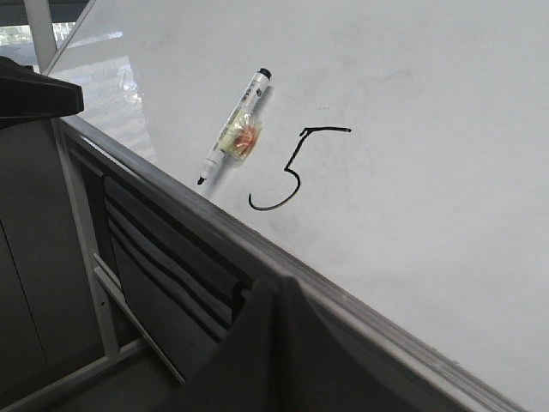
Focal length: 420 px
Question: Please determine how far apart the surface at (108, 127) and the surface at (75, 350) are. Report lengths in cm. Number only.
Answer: 85.9

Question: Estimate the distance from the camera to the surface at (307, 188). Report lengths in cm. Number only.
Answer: 35.6

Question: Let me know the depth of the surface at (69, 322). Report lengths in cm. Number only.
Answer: 114.2

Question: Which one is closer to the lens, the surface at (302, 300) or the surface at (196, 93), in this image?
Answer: surface at (302, 300)

